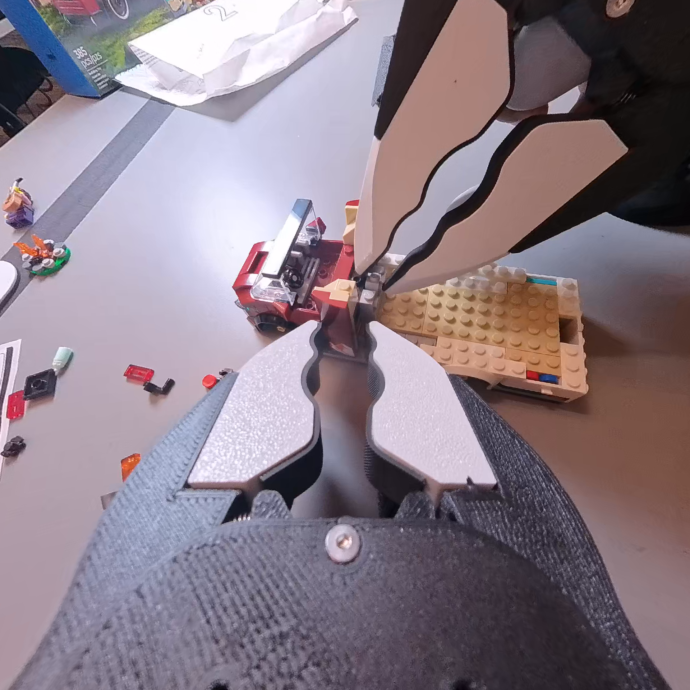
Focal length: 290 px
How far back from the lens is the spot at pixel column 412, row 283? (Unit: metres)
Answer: 0.132 m
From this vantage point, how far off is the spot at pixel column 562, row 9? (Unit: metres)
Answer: 0.078 m
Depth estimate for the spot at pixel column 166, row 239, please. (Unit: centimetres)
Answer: 23.4 cm
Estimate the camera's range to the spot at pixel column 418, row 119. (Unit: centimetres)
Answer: 9.5 cm
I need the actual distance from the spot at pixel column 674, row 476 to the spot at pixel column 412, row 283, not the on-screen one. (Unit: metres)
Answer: 0.143 m
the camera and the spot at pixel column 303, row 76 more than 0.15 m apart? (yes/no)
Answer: Yes
